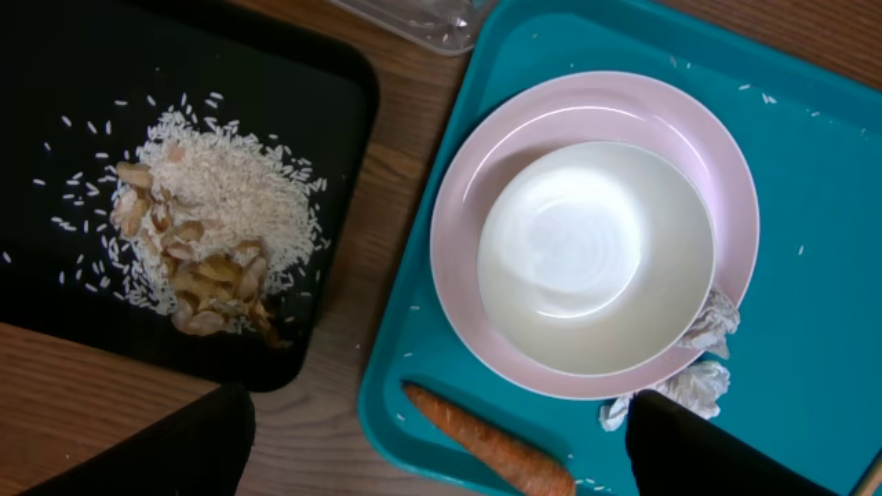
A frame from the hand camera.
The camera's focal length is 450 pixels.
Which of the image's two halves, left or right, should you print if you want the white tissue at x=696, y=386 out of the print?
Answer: left
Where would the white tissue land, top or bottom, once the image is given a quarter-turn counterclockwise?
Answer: top
